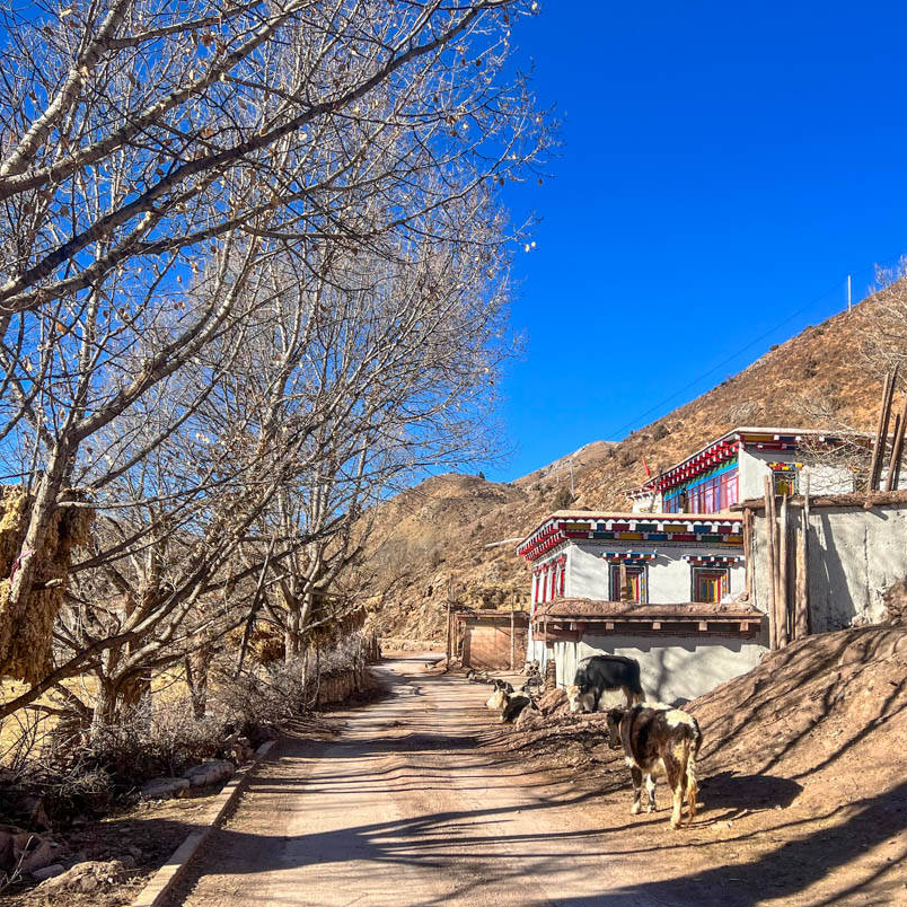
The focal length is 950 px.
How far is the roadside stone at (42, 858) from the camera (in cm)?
741.6
